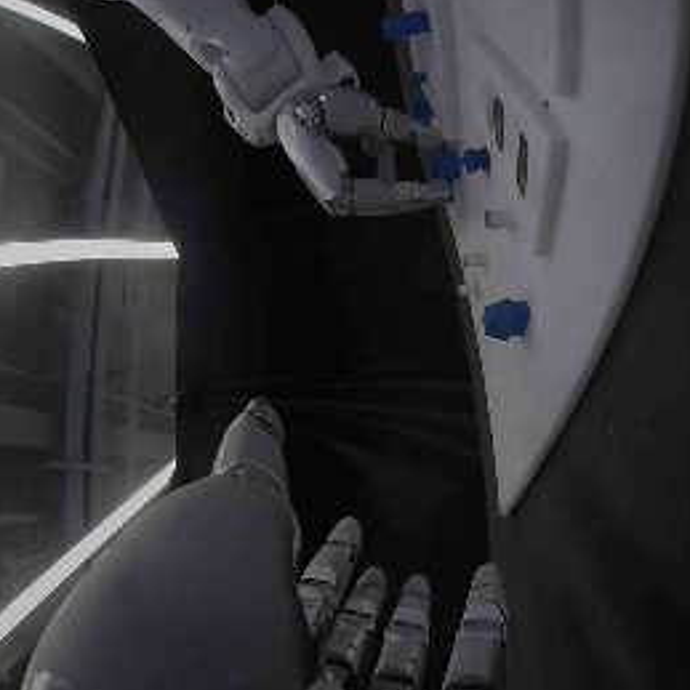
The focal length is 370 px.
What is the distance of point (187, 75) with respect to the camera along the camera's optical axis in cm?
97.6

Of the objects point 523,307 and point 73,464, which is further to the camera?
point 73,464

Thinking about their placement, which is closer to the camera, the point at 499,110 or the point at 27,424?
the point at 499,110

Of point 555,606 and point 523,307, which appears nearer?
point 555,606

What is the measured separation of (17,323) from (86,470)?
0.930m

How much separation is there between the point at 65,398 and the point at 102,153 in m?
1.857

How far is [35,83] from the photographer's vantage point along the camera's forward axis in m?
2.169

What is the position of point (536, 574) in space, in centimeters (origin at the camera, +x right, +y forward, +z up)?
(11.2, 17.6, -9.1)

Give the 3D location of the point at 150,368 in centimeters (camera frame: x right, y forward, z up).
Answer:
(-150.3, 259.7, -10.5)

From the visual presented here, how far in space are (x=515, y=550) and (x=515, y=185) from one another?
0.172 meters

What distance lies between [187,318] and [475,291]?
4.454 feet

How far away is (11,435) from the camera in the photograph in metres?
1.483

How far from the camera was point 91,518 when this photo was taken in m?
1.798

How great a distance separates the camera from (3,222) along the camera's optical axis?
1.805 metres

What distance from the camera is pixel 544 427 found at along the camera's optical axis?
167 millimetres

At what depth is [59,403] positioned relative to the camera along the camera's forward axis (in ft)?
6.281

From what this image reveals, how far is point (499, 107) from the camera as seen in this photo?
16.7cm

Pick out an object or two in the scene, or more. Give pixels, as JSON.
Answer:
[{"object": "board", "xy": [614, 137]}]
